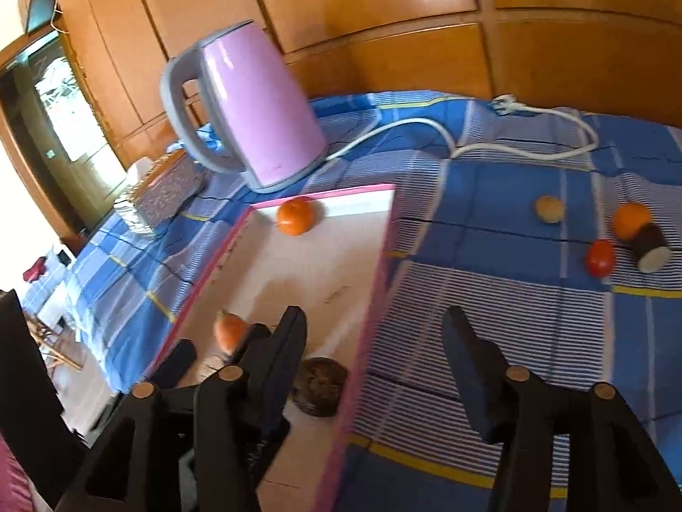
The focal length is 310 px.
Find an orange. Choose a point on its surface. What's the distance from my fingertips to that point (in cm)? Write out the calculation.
Where the fingertips would meet: pixel (375, 314), depth ≈ 12.9 cm
Orange: pixel (297, 214), depth ≈ 31.9 cm
Ahead = object depth - fingertip depth = 31.9 - 12.9 = 19.0 cm
Right of the fingertips ≈ -8.0 cm
Down from the fingertips ≈ -5.1 cm
Total distance = √(ahead² + right² + down²) = √(19.0² + (-8.0)² + (-5.1)²) = 21.2 cm
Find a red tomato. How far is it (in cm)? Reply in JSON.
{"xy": [601, 258], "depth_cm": 19.2}
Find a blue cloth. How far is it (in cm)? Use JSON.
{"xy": [426, 459], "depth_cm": 14.4}
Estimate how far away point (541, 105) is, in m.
0.41
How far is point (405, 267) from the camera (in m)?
0.27
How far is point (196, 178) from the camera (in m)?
0.55
